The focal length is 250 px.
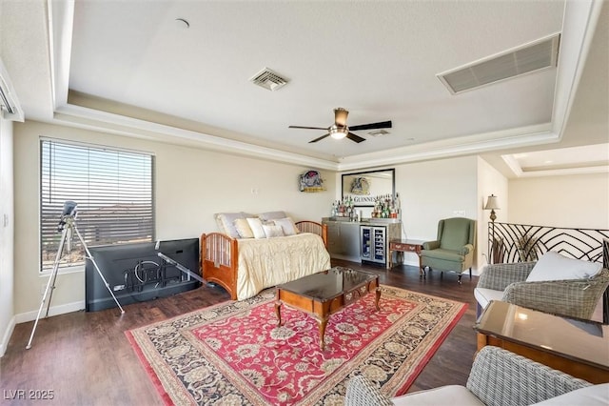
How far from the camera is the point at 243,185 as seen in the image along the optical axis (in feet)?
16.0

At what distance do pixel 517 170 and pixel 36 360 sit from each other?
9.40 m

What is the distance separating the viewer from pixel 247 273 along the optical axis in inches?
137

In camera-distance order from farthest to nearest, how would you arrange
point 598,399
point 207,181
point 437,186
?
point 437,186 → point 207,181 → point 598,399

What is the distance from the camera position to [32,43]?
1.53 m

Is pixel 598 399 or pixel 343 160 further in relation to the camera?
pixel 343 160

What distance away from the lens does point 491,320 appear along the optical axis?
147cm

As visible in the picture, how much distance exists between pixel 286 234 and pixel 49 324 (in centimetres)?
321

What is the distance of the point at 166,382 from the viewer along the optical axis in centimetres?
178

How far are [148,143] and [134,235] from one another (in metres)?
1.36

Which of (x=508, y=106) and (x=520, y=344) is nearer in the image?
(x=520, y=344)

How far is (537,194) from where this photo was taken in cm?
778

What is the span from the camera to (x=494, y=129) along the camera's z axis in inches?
158

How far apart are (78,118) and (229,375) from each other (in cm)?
321

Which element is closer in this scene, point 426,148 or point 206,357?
point 206,357

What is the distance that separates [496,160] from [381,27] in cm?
473

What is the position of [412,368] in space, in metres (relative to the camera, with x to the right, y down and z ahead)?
(0.83, 1.27, 1.94)

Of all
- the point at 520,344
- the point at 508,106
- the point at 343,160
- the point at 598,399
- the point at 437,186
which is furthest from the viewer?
the point at 343,160

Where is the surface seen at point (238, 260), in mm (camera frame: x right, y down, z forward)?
(-905, 788, 3438)

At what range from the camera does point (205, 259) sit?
4059mm

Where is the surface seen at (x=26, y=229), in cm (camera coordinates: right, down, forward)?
(-310, 29, 280)

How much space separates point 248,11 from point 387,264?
184 inches

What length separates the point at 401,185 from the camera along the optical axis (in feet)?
18.6
